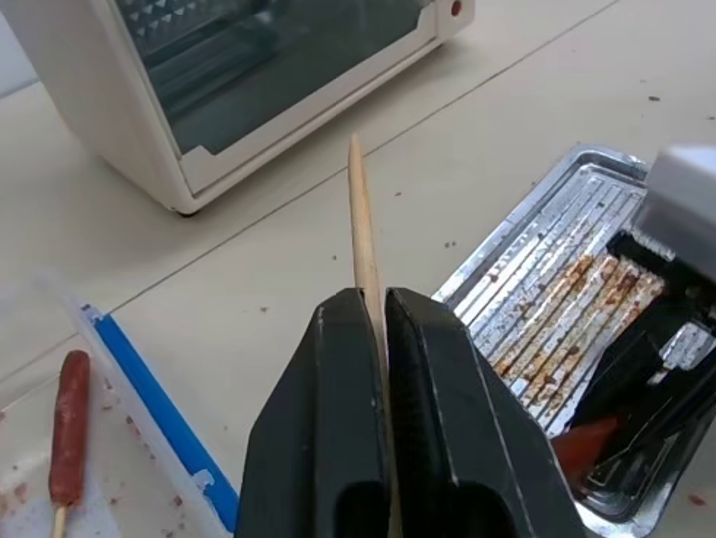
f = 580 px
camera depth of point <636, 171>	36.3 cm
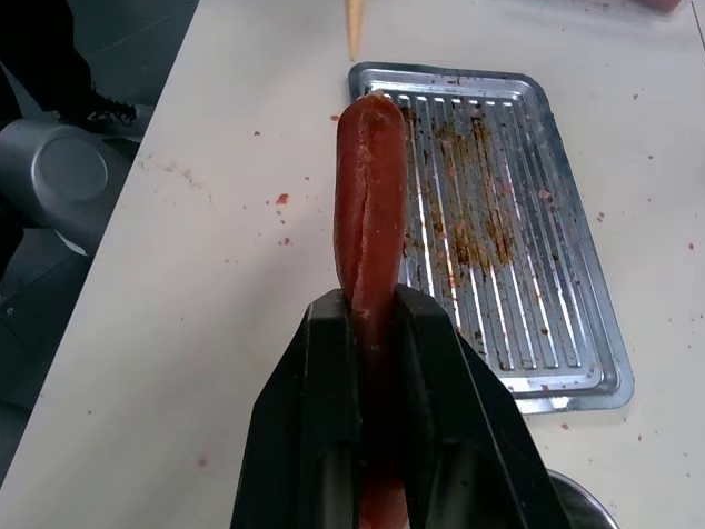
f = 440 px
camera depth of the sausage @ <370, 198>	8.7 cm
